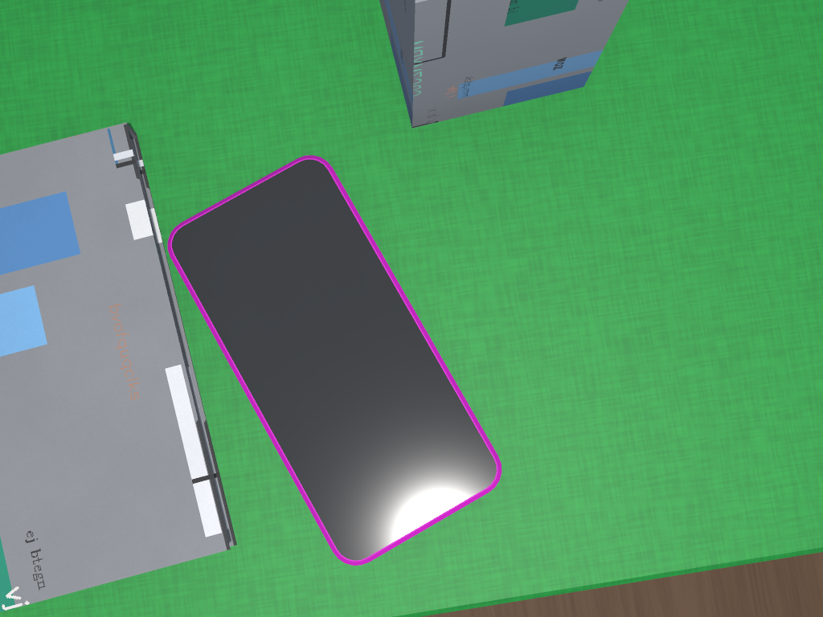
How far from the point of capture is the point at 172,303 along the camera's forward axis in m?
0.39

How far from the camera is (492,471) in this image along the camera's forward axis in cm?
37.3

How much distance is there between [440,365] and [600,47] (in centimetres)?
12.6

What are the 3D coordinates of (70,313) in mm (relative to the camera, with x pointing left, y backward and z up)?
(123, -371, -2)

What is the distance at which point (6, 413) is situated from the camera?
367 millimetres

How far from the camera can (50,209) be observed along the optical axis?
375 mm

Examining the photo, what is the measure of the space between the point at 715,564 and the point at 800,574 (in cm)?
89.5

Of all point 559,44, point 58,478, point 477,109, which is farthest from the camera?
point 477,109

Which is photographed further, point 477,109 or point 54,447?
point 477,109

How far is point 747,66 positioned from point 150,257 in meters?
0.24

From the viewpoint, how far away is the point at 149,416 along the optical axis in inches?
14.45

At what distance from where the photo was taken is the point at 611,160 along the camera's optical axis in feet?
1.29

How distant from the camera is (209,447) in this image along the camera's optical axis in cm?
38.0

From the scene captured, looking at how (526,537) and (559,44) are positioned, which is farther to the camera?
(526,537)

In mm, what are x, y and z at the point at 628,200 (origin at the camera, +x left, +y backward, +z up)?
(-83, -393, 41)

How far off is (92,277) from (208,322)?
0.04 meters

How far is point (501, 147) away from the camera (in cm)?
39.5
